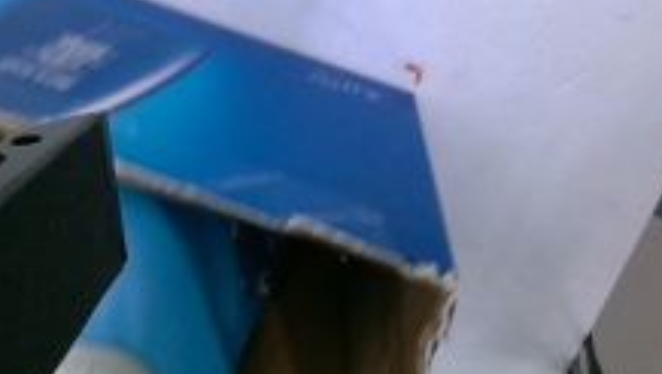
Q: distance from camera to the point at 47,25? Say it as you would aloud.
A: twenty-two centimetres
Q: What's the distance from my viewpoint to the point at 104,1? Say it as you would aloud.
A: twenty-seven centimetres
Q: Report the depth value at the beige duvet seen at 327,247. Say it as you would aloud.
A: not in frame
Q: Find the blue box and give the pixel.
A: 186,107
